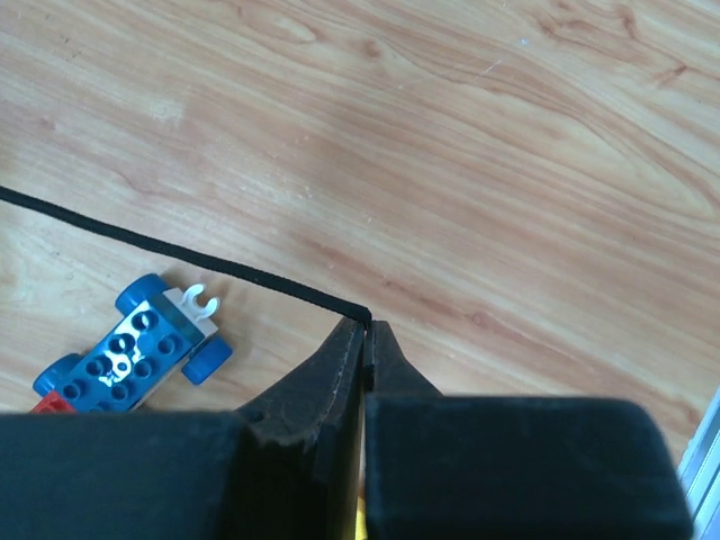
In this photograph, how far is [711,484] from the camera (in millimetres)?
287

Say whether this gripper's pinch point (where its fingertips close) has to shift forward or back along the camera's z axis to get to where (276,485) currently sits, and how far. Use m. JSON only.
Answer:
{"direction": "back", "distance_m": 0.101}

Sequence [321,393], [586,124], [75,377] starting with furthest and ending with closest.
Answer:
1. [586,124]
2. [75,377]
3. [321,393]

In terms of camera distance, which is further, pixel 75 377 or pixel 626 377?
pixel 626 377

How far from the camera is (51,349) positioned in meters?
0.283

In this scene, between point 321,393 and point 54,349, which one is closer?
point 321,393

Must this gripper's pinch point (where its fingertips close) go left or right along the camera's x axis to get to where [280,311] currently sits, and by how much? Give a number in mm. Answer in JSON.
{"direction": "left", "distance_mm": 46}

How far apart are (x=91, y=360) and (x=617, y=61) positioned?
0.309 meters

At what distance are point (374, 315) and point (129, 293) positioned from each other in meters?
0.127

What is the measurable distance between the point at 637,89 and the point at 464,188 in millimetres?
110

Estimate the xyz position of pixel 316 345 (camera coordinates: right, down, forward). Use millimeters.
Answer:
(-24, 43, 277)

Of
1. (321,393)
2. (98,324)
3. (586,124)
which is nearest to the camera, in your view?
(321,393)

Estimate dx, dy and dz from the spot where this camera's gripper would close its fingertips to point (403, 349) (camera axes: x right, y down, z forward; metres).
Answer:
(0.023, 0.028, 0.125)

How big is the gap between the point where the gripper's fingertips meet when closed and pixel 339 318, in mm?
125

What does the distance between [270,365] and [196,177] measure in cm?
11.3

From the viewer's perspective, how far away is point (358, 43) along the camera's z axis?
261mm

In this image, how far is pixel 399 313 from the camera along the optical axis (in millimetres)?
273

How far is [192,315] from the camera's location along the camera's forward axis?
252mm

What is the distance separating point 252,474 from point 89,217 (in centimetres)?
27.9

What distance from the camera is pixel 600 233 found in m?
0.264

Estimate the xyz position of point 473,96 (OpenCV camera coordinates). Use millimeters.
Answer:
(62, -95, 261)

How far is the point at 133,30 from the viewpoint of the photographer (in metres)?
0.266

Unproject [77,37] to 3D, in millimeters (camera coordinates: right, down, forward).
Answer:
(-153, -126, 267)

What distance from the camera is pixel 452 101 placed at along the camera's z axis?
26.1 centimetres

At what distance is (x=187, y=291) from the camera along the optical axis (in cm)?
25.4

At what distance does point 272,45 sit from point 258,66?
1.4 cm

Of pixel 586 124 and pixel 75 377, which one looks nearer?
pixel 75 377
